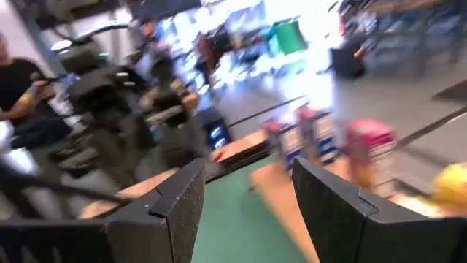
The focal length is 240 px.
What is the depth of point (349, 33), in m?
3.486
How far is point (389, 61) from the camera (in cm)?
339.9
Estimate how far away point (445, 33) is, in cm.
293.6
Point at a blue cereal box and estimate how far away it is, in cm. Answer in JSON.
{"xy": [282, 131], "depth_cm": 45.7}
